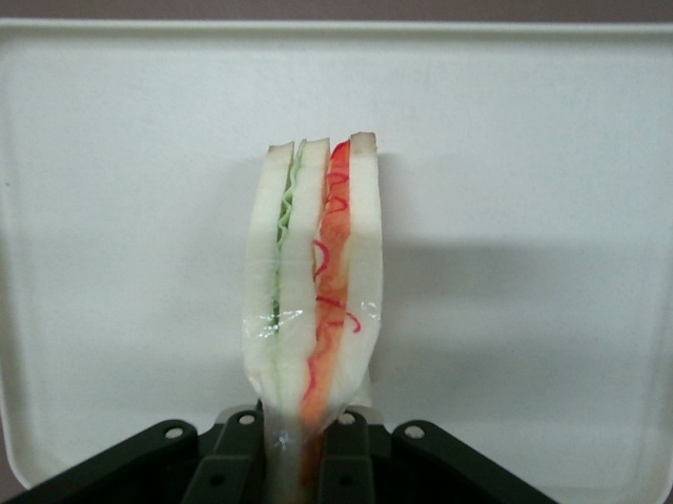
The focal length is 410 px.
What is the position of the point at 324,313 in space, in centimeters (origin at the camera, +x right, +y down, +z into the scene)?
(-0.5, 1.7, 12.7)

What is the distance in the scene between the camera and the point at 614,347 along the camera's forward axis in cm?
22.3

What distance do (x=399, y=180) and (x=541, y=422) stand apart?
16.1 cm

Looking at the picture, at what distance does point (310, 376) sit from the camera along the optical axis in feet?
0.39

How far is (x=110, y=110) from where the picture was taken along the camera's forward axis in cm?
20.8

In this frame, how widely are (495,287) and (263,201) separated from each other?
5.37 inches

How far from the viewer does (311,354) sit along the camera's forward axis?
121 mm

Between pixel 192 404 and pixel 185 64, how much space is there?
0.614ft

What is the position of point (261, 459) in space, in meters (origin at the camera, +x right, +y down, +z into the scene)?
(-0.020, 0.052, 0.105)

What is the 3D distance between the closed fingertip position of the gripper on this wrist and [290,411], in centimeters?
5.0

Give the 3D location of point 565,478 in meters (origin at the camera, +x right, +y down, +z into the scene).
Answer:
(0.133, 0.131, 0.239)

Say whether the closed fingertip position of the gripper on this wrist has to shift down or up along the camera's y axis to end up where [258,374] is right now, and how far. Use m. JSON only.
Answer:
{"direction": "up", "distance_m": 0.018}

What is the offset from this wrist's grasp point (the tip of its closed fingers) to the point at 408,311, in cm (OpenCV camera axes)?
(5.0, -2.3, 5.9)

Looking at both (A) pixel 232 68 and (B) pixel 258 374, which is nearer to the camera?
(B) pixel 258 374

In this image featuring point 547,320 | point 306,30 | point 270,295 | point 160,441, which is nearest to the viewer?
point 160,441

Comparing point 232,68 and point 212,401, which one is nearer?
point 232,68

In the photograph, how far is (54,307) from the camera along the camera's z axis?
0.755ft

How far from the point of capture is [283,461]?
11.1 centimetres

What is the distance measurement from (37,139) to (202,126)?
0.09 meters

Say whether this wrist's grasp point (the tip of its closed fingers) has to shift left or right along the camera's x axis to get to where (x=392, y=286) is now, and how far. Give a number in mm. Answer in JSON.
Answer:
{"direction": "right", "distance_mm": 41}

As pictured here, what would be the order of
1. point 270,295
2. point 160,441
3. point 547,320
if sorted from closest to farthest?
point 160,441
point 270,295
point 547,320

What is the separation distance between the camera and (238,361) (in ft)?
0.76

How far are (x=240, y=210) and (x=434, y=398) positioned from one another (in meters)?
0.15

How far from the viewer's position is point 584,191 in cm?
20.7

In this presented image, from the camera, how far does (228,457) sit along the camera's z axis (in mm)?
94

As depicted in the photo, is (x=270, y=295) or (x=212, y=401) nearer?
(x=270, y=295)

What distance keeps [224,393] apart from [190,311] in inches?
2.06
